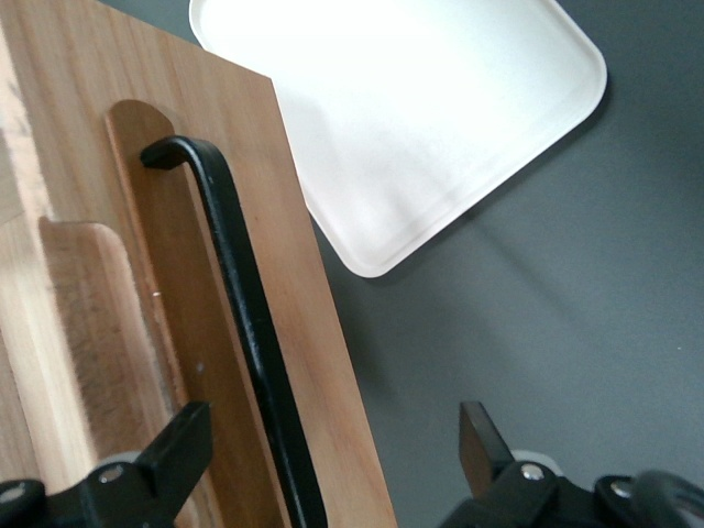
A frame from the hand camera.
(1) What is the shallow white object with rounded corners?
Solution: It is a white tray.
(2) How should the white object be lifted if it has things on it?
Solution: Keep it level and support it well
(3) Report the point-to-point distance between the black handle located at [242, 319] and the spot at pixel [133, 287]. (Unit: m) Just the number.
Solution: 0.037
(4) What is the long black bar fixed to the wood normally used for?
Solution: Pulling something open or shut
